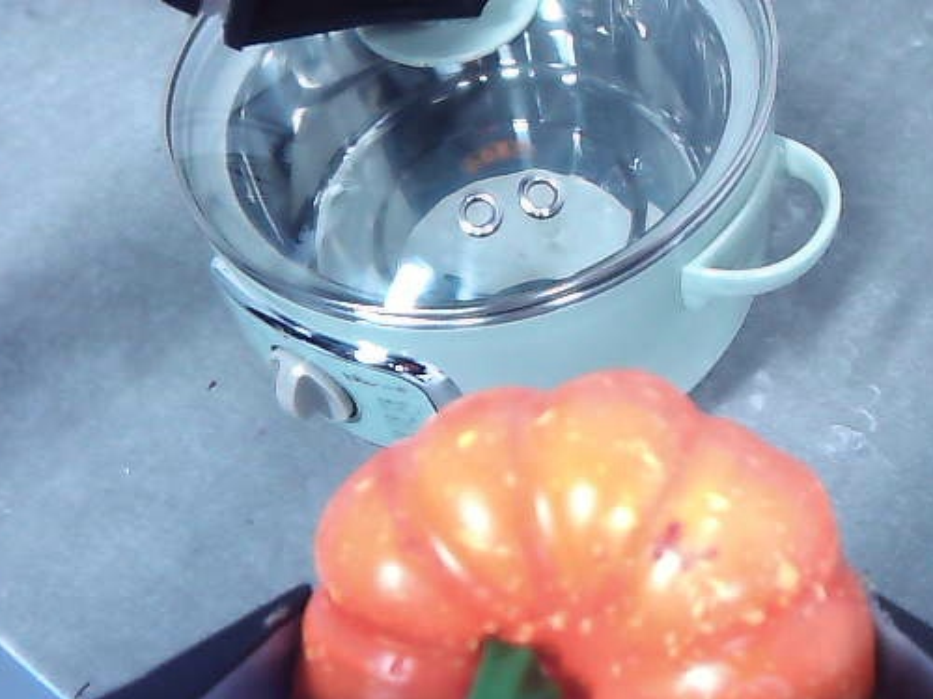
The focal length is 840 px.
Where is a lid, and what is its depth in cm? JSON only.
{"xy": [506, 181], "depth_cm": 47.2}
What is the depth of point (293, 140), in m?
0.407
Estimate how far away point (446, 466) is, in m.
0.101
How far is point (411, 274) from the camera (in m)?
0.437
